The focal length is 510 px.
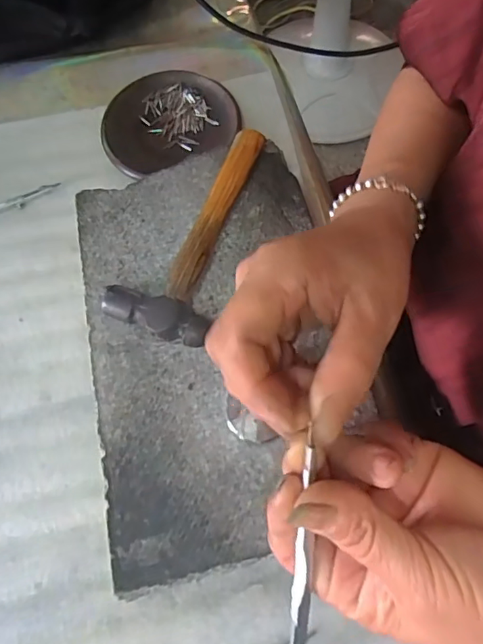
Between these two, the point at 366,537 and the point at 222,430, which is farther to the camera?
the point at 222,430

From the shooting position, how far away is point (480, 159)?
0.776 feet

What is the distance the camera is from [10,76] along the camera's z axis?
0.445 metres

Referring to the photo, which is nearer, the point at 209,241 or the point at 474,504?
the point at 474,504

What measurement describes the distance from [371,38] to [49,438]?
46.35 inches

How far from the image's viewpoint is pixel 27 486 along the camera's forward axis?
34.0cm

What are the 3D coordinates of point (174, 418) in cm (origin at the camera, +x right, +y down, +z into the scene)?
(-3.6, 4.8, 29.8)

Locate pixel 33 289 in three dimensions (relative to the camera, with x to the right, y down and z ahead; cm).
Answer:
(-15.2, -2.8, 38.0)

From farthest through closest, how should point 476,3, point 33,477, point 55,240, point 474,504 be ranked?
1. point 55,240
2. point 33,477
3. point 476,3
4. point 474,504

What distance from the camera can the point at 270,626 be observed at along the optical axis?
1.056ft

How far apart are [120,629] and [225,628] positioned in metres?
0.057

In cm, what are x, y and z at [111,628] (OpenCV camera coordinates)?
(-7.0, 15.8, 32.3)

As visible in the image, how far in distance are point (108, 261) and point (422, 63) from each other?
243 mm

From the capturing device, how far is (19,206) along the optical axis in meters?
0.397

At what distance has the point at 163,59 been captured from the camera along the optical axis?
0.443 m

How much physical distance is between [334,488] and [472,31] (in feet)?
0.880

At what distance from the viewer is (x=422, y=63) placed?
307 millimetres

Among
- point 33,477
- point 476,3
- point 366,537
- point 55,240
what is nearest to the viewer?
point 366,537

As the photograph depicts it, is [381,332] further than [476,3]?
No

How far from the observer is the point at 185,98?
0.413m

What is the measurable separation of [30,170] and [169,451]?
0.260m

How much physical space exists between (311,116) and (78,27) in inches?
26.78

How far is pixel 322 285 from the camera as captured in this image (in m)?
0.210
